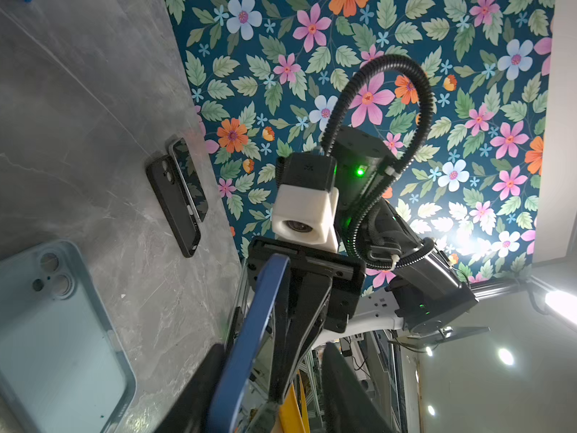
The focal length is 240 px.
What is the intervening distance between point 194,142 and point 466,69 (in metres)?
0.720

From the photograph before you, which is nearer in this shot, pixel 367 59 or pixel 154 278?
pixel 154 278

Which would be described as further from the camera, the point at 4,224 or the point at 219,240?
the point at 219,240

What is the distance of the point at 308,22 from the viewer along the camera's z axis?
0.612 metres

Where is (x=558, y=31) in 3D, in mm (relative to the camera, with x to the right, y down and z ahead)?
(686, -442, 663)

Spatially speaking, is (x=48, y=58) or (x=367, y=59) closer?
(x=48, y=58)

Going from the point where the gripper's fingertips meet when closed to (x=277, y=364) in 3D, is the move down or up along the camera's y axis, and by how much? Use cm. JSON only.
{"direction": "down", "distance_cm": 3.8}

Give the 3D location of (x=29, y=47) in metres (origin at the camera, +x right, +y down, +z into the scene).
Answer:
(-0.216, -0.132, 0.189)

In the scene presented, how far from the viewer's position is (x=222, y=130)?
67.9 cm

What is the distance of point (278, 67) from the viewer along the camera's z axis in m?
0.639

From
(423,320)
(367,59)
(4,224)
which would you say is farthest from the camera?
(367,59)

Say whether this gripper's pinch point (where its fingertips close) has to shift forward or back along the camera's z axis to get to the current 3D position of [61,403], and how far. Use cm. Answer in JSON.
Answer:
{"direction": "forward", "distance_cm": 6.5}

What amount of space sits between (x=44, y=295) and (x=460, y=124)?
89.7 centimetres

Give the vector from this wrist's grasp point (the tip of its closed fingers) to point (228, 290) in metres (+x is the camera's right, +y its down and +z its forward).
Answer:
(-0.139, 0.111, 0.469)

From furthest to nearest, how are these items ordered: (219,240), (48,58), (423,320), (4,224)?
(219,240)
(423,320)
(48,58)
(4,224)

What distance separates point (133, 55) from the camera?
0.354 meters

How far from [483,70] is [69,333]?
37.22 inches

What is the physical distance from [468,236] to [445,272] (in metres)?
0.573

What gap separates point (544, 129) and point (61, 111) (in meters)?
1.058

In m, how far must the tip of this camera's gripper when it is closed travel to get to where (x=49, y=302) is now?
0.182

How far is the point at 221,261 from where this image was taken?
0.561m

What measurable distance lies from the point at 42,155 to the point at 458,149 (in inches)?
34.70

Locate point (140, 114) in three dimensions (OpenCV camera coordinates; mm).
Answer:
(-216, -139, 341)

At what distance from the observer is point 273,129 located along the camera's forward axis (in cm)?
68.5

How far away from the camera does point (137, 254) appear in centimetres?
27.1

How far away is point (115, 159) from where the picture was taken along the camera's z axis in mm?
268

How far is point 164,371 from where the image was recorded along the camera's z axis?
0.275 m
